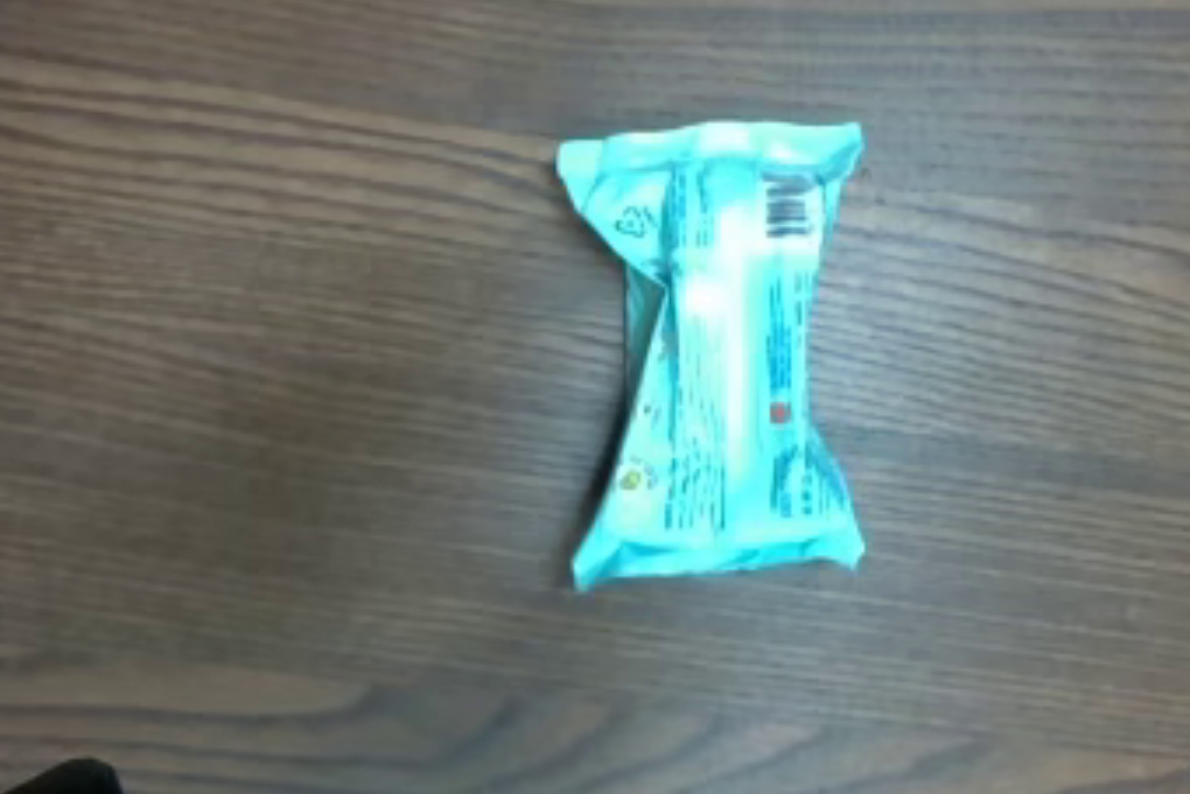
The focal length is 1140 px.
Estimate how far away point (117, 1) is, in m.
0.316
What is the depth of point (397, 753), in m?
0.328
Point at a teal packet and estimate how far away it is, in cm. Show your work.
Pixel: (712, 197)
Opposite edges: (709, 124), (728, 571)
Apparent span = √((728 − 709)² + (571 − 124)²) = 447 px
Physical span ≈ 12.4 cm
Distance = focal length × physical span / apparent span = 1140 × 12.4 / 447 = 31.6 cm
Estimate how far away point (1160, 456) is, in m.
0.353
